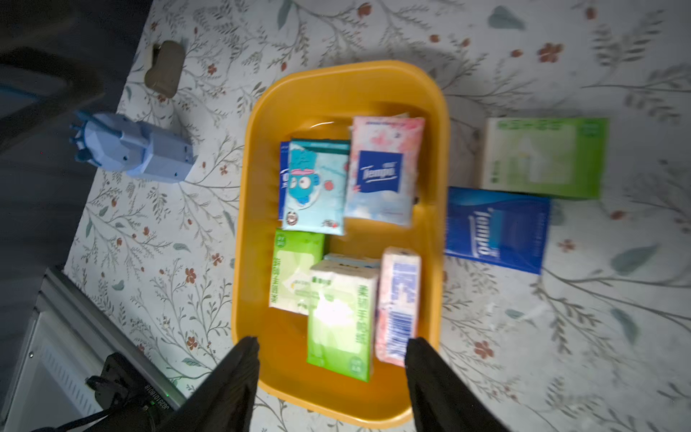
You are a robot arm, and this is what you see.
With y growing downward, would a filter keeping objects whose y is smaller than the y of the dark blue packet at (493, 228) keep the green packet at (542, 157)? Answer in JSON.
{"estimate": "yes"}
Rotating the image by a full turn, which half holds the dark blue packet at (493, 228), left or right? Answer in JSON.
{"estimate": "right"}
